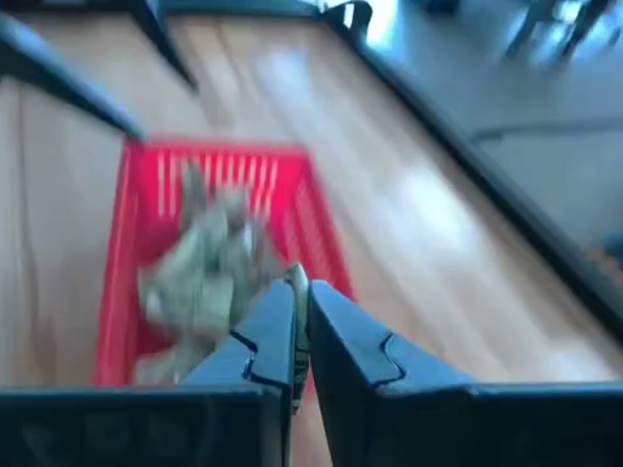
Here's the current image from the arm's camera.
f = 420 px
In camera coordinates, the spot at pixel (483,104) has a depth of 2.41 metres.
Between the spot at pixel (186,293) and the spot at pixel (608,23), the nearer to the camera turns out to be the spot at pixel (186,293).
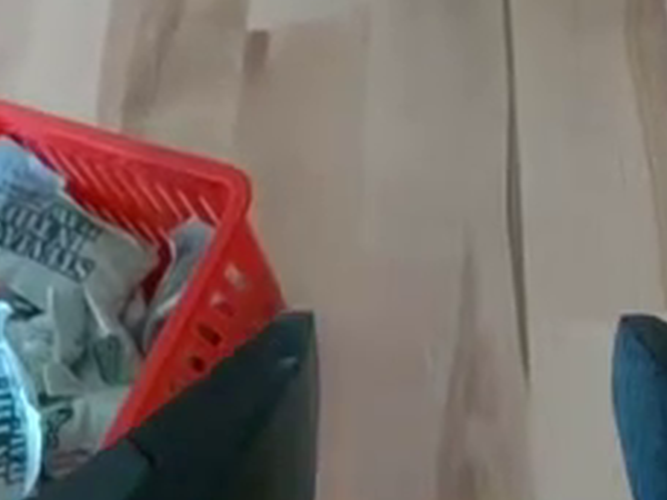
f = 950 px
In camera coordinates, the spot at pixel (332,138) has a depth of 0.28 metres.
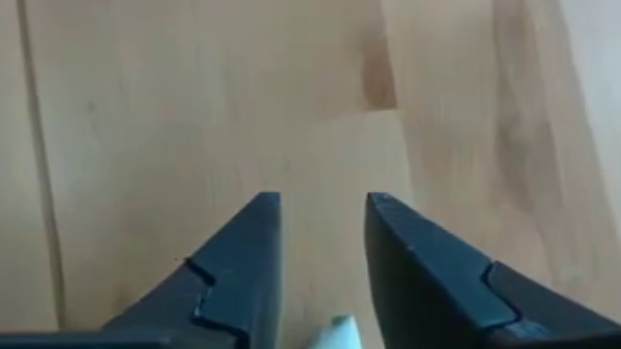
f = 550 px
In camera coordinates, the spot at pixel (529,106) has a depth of 0.15 metres.
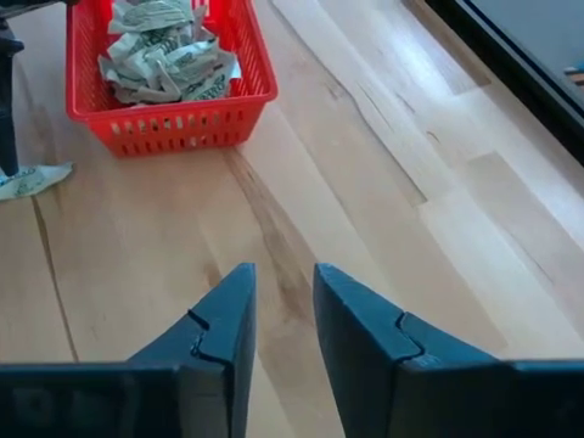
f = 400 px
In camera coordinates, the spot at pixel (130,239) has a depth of 0.23 metres.
